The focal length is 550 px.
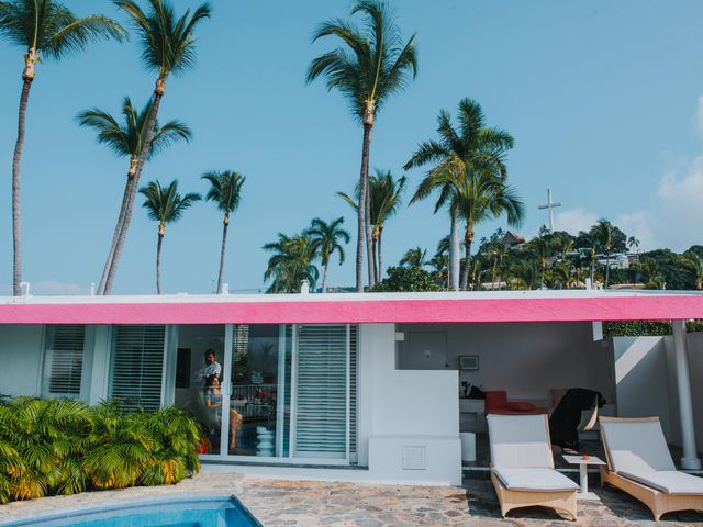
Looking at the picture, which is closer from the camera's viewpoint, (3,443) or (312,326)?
(3,443)

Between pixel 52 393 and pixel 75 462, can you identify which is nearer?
pixel 75 462

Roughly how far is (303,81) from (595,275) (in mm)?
45837

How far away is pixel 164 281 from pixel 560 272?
3468 centimetres

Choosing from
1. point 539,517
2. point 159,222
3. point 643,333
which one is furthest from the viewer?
point 159,222

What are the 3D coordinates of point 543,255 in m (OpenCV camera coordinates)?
(16.83, -0.72, 48.69)

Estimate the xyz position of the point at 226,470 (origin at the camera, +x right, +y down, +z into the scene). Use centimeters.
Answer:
(-196, 326, 873)

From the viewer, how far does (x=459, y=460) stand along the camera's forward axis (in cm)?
819

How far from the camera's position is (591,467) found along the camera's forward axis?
8477mm

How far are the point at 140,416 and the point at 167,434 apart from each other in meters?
0.54

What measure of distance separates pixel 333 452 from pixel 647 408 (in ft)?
22.1

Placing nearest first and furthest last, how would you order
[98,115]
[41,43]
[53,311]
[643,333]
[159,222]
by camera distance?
[53,311] < [41,43] < [98,115] < [643,333] < [159,222]

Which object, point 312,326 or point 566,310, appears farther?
point 312,326

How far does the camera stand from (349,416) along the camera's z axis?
28.8ft

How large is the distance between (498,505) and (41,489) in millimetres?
5986

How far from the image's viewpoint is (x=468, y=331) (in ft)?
51.0

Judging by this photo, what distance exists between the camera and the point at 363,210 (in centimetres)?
1836

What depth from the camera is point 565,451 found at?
9930 millimetres

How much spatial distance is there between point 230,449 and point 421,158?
630 inches

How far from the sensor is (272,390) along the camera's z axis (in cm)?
898

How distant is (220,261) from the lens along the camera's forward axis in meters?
33.3

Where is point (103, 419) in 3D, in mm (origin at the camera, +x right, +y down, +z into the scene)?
(-3522, 2226, 7887)

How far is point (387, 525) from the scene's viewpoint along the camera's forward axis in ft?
21.1
